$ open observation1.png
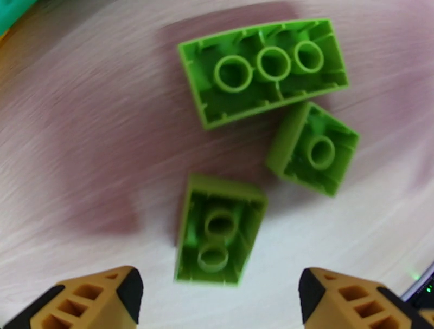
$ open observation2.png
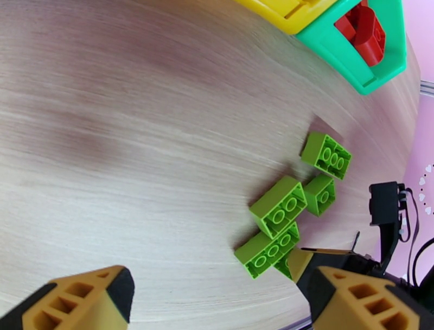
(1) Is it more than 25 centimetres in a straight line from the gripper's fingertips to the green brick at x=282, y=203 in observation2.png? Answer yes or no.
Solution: No.
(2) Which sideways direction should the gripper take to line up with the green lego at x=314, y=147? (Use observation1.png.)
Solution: Right.
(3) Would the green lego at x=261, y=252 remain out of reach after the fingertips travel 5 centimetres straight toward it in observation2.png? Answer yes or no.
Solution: Yes.
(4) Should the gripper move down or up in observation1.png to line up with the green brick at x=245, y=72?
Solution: Up.
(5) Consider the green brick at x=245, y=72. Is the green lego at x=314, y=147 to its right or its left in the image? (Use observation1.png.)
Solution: Right.
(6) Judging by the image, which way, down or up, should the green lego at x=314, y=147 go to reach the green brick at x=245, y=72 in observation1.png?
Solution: Up.
